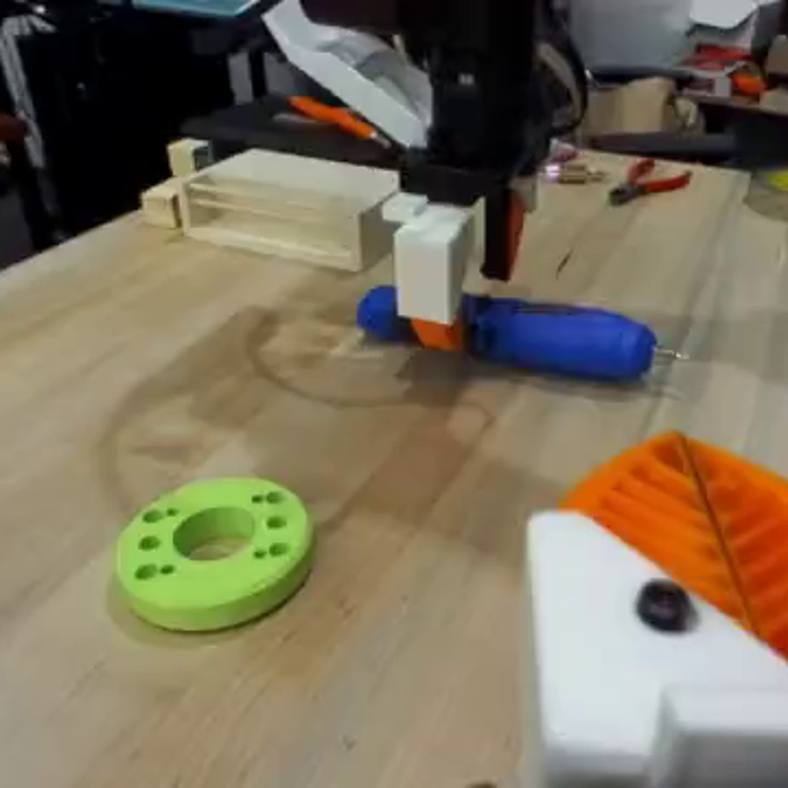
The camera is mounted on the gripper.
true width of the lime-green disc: 8.7 centimeters.
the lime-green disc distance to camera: 39.3 centimeters.
